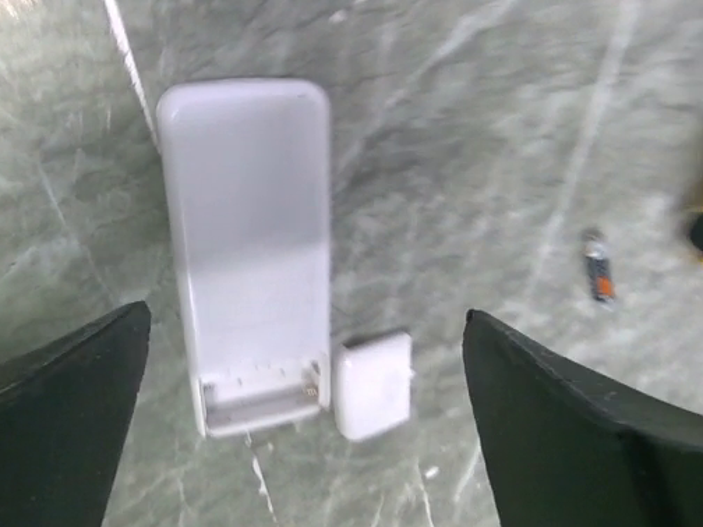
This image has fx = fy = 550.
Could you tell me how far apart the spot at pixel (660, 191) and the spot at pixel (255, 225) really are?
~21 cm.
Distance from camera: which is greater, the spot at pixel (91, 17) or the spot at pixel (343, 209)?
The spot at pixel (343, 209).
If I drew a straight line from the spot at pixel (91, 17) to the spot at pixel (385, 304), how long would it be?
~15 cm.
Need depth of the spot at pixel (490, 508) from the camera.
~32 cm.
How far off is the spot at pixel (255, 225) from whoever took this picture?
~18 cm.
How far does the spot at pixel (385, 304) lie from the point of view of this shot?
~23 cm.
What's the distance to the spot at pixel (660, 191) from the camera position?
~27 cm.
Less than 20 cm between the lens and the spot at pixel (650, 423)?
Yep.
